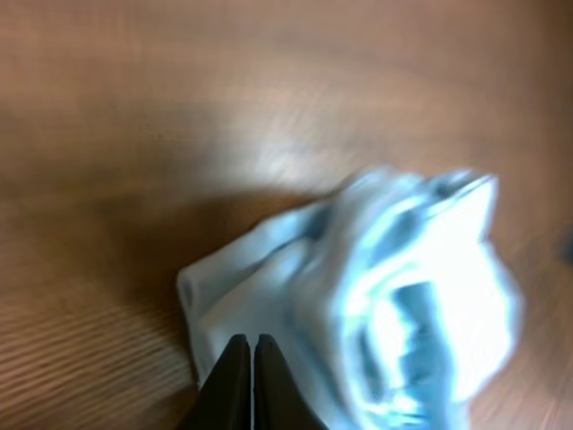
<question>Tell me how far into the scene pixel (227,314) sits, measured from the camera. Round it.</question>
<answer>About 4 in.</answer>
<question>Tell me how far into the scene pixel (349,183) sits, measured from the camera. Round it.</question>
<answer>About 7 in.</answer>
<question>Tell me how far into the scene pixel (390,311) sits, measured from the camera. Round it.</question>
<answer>About 5 in.</answer>
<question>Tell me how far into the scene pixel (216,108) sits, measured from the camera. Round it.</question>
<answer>About 5 in.</answer>
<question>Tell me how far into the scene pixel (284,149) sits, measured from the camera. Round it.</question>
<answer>About 6 in.</answer>
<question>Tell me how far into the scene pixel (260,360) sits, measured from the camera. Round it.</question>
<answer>About 3 in.</answer>
